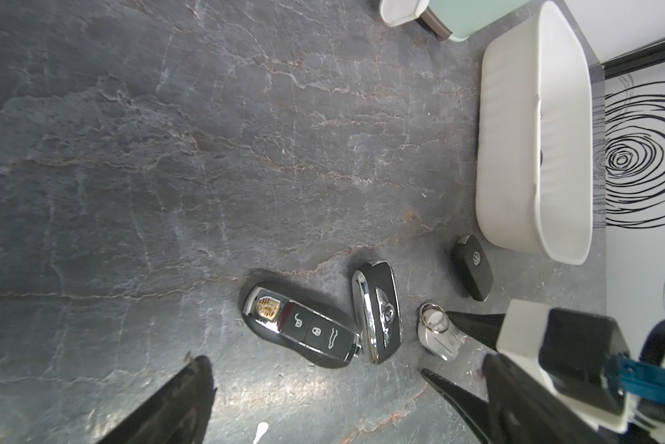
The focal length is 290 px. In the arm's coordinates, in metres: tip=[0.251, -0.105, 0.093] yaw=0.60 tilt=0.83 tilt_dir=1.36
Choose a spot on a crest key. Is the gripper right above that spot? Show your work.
Crest key: pixel (300, 330)
Going straight down, the gripper lands at: (262, 313)
Gap right in the image ≈ 0.019 m
Gap up in the image ≈ -0.011 m
Image right, in the arm's axes = (cos(yaw), sin(yaw)) = (cos(0.60), sin(0.60)) = (0.825, 0.565)
Image up, in the arm's axes = (-sin(yaw), cos(yaw)) = (-0.565, 0.825)
Move = gap right × image right + gap up × image up = 0.019 × (0.825, 0.565) + (-0.011) × (-0.565, 0.825) = (0.022, 0.002) m
Goal = tip + move = (0.251, -0.105) + (0.022, 0.002) = (0.273, -0.103) m
Distance to move = √(0.022² + 0.002²) = 0.022 m
Lined up (within 0.02 m)? 0.022 ≥ 0.02, so no
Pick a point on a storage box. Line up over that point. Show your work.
Storage box: pixel (504, 145)
Going straight down, the gripper lands at: (262, 313)
Gap right in the image ≈ 0.229 m
Gap up in the image ≈ 0.113 m
Image right, in the arm's axes = (cos(yaw), sin(yaw)) = (cos(0.60), sin(0.60)) = (0.825, 0.565)
Image up, in the arm's axes = (-sin(yaw), cos(yaw)) = (-0.565, 0.825)
Move = gap right × image right + gap up × image up = 0.229 × (0.825, 0.565) + 0.113 × (-0.565, 0.825) = (0.125, 0.223) m
Goal = tip + move = (0.251, -0.105) + (0.125, 0.223) = (0.376, 0.118) m
Distance to move = √(0.125² + 0.223²) = 0.256 m
Already lined up (within 0.02 m)? 0.256 ≥ 0.02, so no
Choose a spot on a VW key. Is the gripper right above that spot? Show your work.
VW key: pixel (473, 267)
Going straight down, the gripper lands at: (262, 313)
Gap right in the image ≈ 0.202 m
Gap up in the image ≈ 0.005 m
Image right, in the arm's axes = (cos(yaw), sin(yaw)) = (cos(0.60), sin(0.60)) = (0.825, 0.565)
Image up, in the arm's axes = (-sin(yaw), cos(yaw)) = (-0.565, 0.825)
Move = gap right × image right + gap up × image up = 0.202 × (0.825, 0.565) + 0.005 × (-0.565, 0.825) = (0.164, 0.118) m
Goal = tip + move = (0.251, -0.105) + (0.164, 0.118) = (0.415, 0.013) m
Distance to move = √(0.164² + 0.118²) = 0.202 m
Lined up (within 0.02 m)? 0.202 ≥ 0.02, so no
